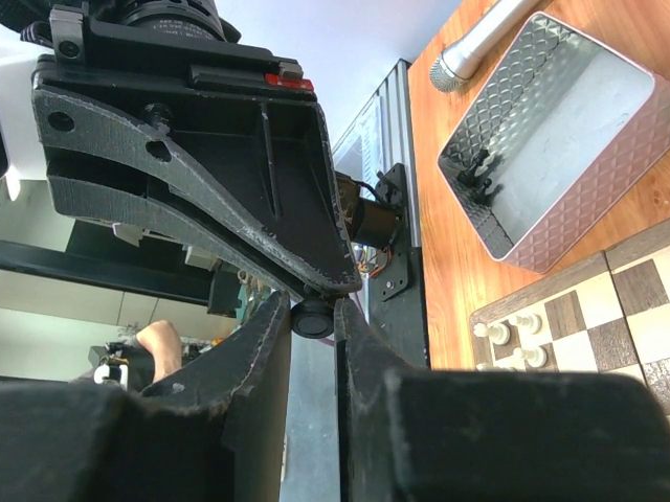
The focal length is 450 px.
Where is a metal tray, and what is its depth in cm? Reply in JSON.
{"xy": [575, 117], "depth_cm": 39.4}
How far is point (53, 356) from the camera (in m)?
3.853
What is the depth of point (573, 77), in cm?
40.5
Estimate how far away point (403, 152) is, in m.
0.669
